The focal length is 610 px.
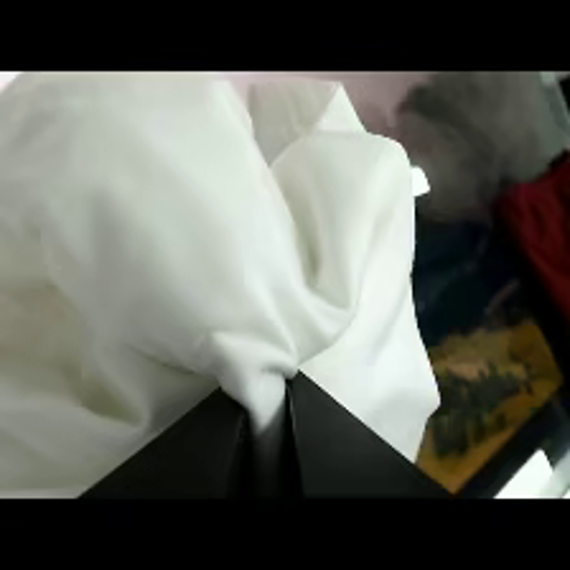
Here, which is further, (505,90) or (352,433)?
(505,90)

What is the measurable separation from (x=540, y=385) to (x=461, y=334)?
0.592 ft

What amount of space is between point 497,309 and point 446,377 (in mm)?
164

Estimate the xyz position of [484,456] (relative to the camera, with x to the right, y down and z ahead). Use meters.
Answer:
(0.282, 0.209, 0.789)

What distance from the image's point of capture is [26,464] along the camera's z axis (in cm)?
12.7

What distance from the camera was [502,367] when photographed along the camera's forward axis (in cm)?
85.3

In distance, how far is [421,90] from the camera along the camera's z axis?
890mm

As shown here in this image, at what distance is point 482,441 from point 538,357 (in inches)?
7.71

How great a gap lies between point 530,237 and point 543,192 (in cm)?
8.4

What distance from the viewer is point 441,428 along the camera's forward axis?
2.475ft

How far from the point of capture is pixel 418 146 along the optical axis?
85.2 cm

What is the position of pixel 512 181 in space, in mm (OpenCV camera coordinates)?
(394, -181, 976)

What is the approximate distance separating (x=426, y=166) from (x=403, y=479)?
31.28 inches

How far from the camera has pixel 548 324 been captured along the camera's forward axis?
2.989 feet

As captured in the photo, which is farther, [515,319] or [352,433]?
[515,319]

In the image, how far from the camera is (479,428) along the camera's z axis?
0.796 m

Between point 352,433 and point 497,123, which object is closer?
point 352,433

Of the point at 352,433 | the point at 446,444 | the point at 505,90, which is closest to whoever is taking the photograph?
the point at 352,433

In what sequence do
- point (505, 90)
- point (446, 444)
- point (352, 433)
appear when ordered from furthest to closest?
point (505, 90) → point (446, 444) → point (352, 433)

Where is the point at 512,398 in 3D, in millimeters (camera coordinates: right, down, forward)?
(343, 143, 850)

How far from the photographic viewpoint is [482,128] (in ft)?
3.157

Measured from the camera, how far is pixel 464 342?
0.817m

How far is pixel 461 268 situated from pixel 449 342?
115 mm
